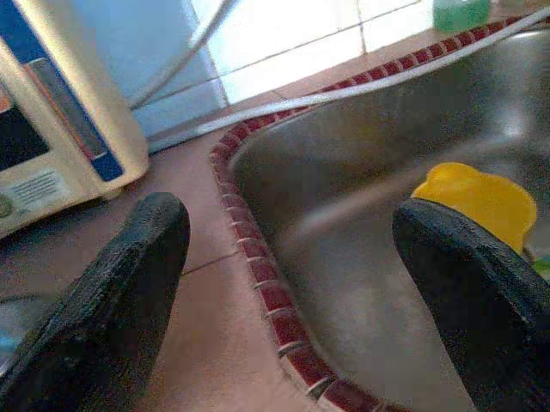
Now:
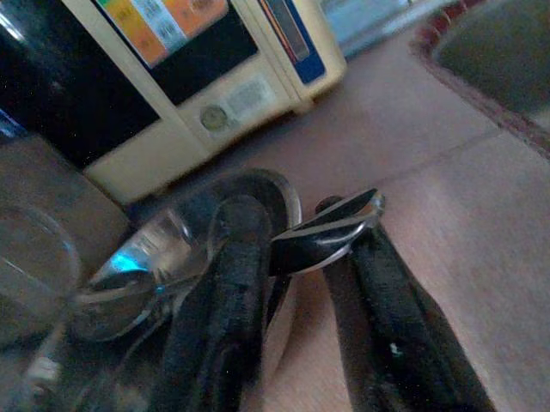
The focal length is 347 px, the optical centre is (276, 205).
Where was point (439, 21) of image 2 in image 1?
[242, 131]
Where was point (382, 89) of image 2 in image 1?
[180, 190]
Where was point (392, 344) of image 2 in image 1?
on the gripper
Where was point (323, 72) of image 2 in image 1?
[123, 172]
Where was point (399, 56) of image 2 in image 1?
[203, 157]
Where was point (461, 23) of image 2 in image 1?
[257, 136]
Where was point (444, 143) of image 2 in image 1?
[205, 257]
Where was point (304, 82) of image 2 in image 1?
[103, 179]
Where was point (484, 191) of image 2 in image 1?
[214, 311]
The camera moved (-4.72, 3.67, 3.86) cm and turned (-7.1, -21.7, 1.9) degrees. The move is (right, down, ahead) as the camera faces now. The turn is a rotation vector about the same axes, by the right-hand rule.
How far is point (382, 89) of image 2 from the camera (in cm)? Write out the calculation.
Same point in image 1: (180, 190)
Lens distortion: small
With the camera's turn undone = (180, 190) rotated by (7.1, 21.7, -1.9) degrees = (313, 148)
Shift in x = 313 - 382 = -69 px
Pixels from centre = 313 - 276 = 37 px
Depth = (focal length × move right - pixels from centre × move ahead) / shift = (347 × (-4.72) - 37 × 3.86) / (-69) = (-1637.84 - 142.82) / (-69) = -1780.66 / (-69) = 25.8 cm
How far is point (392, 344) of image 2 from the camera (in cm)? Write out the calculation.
Same point in image 1: it moves with the camera, so can't triangulate
Depth by eye ≈ 5.8 cm
